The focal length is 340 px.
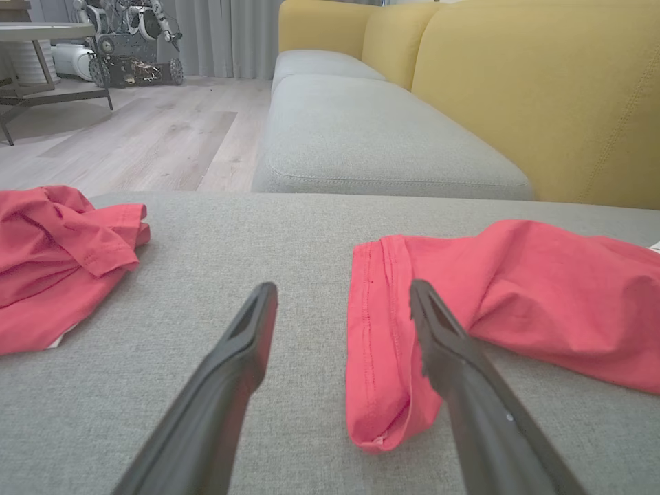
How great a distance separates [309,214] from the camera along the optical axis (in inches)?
15.48

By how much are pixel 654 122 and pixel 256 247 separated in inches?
27.00

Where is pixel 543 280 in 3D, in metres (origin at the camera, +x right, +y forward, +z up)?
(0.173, 0.263, -0.026)

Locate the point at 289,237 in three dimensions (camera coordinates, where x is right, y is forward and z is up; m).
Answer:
(-0.041, 0.342, 0.010)

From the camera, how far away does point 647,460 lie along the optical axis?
17.6 cm

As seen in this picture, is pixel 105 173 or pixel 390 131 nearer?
pixel 390 131

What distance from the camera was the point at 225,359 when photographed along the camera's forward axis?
76 millimetres

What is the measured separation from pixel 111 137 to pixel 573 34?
1.893 meters

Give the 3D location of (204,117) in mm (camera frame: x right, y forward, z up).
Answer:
(-776, 2131, 808)

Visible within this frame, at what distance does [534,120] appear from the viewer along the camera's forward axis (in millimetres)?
733

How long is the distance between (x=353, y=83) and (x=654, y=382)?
51.68 inches

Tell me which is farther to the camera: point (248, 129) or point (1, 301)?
point (248, 129)

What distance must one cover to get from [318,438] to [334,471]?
0.061 feet

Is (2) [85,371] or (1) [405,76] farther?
(1) [405,76]

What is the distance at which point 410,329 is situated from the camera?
19.7 centimetres

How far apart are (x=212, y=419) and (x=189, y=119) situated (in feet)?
7.609

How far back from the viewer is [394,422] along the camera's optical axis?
173 mm

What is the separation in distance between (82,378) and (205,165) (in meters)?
1.414

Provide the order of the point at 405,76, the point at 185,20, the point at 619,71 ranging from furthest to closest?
the point at 185,20 → the point at 405,76 → the point at 619,71

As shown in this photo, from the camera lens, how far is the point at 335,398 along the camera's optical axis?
0.653 ft

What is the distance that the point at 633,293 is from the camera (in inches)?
8.65

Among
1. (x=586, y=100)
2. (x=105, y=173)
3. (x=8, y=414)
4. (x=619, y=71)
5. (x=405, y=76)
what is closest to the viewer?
(x=8, y=414)

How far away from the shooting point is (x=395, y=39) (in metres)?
1.717
